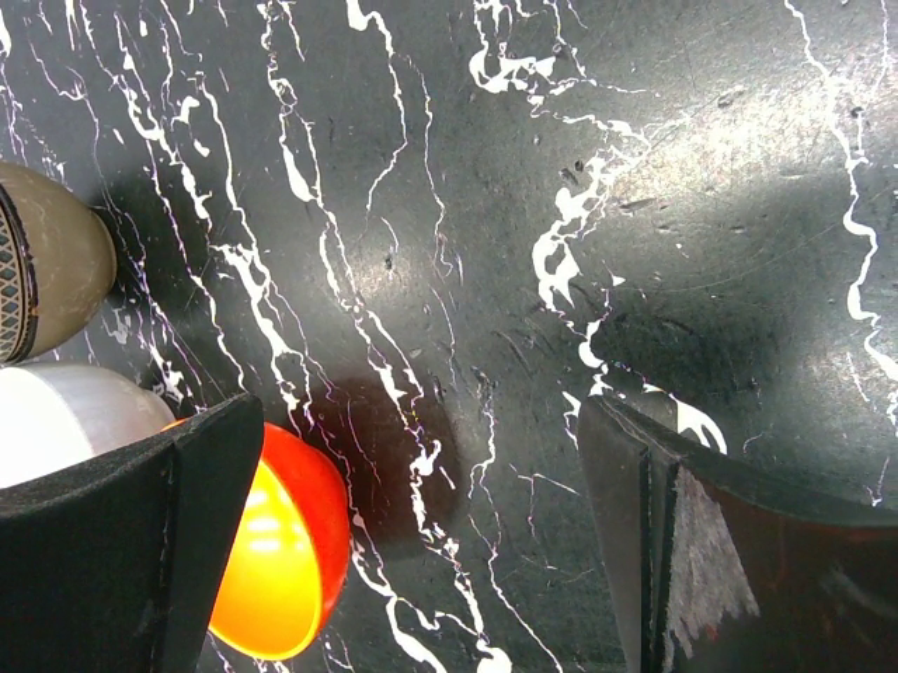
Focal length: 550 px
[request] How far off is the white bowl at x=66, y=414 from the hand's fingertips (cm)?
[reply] 21 cm
